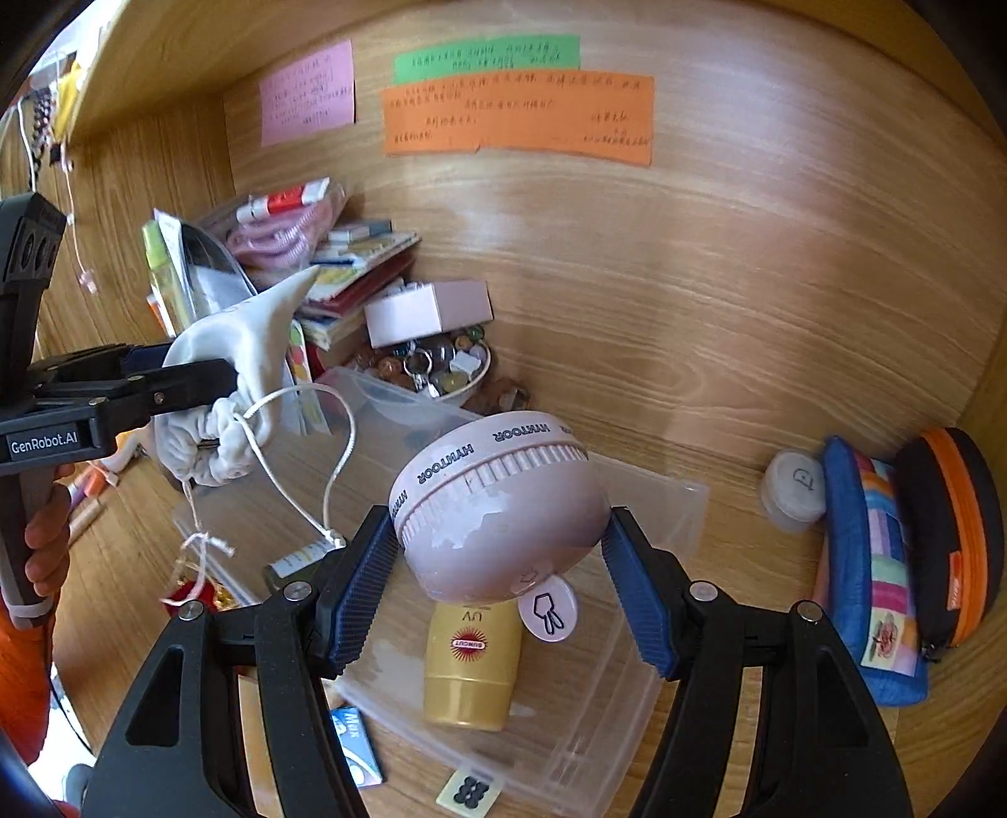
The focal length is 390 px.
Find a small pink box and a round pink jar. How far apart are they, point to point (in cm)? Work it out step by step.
Small pink box: pixel (434, 311), depth: about 25.0 cm
Round pink jar: pixel (497, 509), depth: about 8.6 cm
Gap across the image: about 10.1 cm
Depth gap = 25.0 - 8.6 = 16.4 cm
Total distance = sqrt(gap across the image^2 + depth gap^2) = sqrt(10.1^2 + 16.4^2) = 19.3 cm
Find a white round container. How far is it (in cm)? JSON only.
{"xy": [796, 487], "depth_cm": 22.8}
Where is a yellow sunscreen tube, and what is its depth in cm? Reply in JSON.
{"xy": [472, 667], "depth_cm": 15.7}
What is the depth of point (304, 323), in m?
0.26
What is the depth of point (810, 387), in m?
0.22
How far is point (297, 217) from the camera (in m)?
0.24
